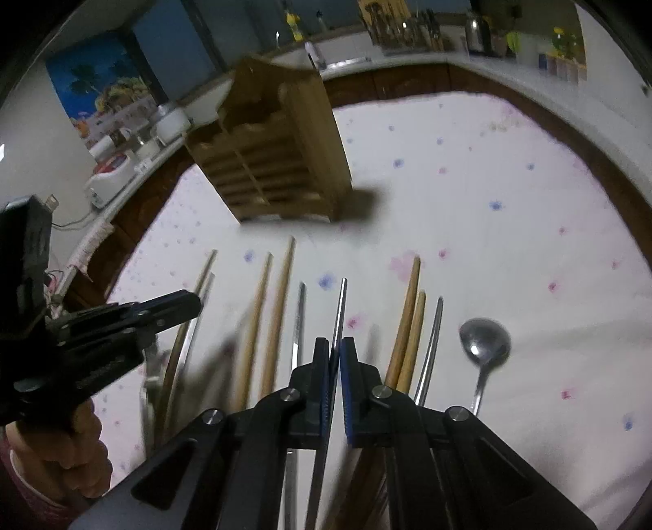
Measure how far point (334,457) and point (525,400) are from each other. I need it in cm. ~12.6 centimetres
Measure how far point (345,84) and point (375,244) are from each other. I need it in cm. ~115.9 centimetres
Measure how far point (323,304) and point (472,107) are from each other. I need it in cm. ~46.2 centimetres
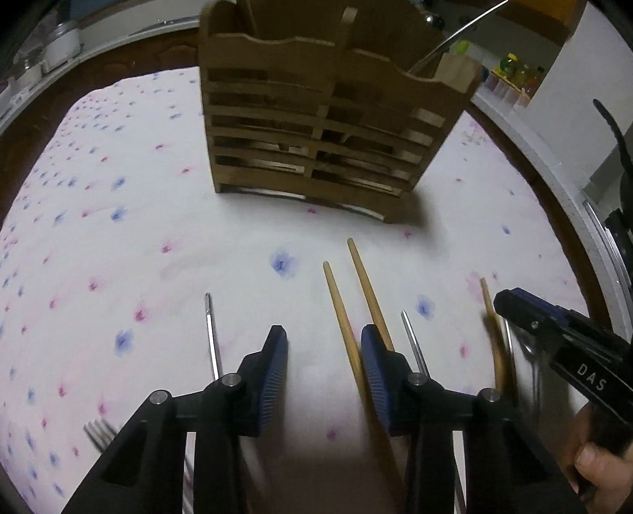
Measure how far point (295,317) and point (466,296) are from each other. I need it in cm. ~16.9 centimetres
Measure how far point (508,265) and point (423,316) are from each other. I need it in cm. ~16.3 centimetres
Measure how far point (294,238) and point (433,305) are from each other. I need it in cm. ~13.7 centimetres
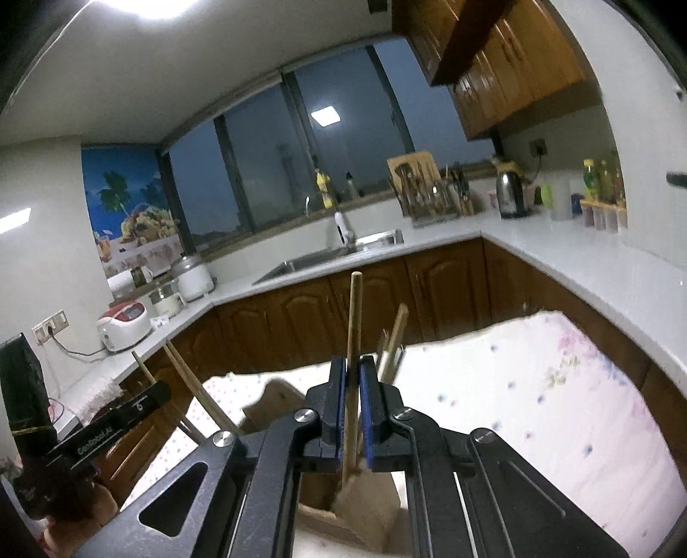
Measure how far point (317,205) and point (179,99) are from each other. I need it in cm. ~154.2 centimetres
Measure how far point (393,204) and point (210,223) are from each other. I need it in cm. ~165.1 centimetres
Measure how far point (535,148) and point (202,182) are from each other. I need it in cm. ~262.3 centimetres
